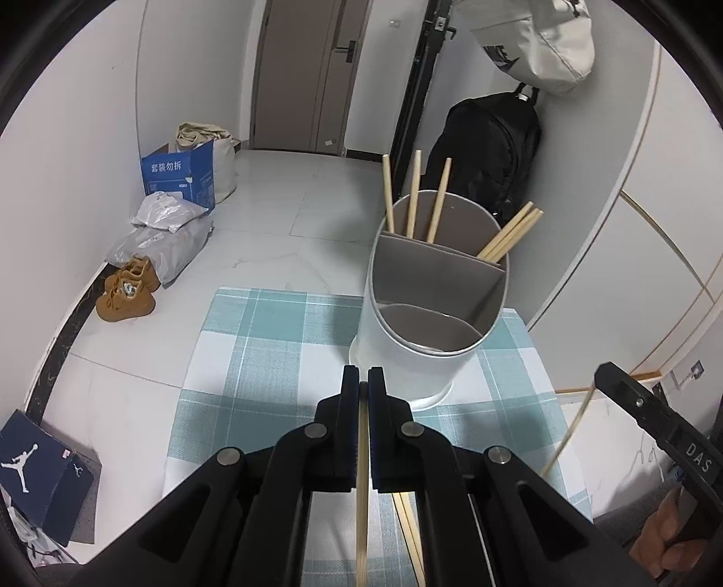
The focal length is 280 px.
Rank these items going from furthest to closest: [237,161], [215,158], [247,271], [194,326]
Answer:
[237,161]
[215,158]
[247,271]
[194,326]

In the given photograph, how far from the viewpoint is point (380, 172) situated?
2.030 meters

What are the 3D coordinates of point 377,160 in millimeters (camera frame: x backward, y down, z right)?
(-2212, -1310, 138)

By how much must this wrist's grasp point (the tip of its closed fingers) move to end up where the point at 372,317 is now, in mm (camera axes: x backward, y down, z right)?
(-73, -28, 8)

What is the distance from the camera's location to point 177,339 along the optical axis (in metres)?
0.712

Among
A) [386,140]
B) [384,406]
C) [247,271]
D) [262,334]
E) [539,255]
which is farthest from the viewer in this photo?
[386,140]

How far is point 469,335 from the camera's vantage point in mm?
195

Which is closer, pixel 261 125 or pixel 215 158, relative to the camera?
pixel 215 158

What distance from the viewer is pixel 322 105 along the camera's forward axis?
1847mm

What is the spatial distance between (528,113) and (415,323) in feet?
1.508

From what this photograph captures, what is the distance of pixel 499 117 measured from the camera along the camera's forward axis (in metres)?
0.342

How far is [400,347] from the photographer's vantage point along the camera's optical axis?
0.193 m

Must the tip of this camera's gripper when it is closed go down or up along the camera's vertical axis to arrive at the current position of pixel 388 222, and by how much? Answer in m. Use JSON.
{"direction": "up", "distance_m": 0.102}

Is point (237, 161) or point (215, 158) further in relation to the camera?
point (237, 161)

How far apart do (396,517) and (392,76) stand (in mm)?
2535

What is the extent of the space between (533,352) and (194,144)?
1.546m

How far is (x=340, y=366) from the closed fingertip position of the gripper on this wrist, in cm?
16.1

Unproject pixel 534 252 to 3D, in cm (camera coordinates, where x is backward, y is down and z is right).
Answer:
(-41.9, -9.9, 30.6)

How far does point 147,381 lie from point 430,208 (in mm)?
811

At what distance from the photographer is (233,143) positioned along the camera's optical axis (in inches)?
46.46

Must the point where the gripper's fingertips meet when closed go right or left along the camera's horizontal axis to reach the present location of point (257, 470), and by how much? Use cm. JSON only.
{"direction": "left", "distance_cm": 2.9}

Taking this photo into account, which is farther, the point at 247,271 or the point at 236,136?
the point at 236,136

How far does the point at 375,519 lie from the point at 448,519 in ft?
0.627

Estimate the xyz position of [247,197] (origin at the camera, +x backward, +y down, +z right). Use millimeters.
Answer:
(-1392, -629, -640)

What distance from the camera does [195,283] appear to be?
0.880 meters

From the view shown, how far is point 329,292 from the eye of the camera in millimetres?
971

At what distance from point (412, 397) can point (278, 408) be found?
124 mm
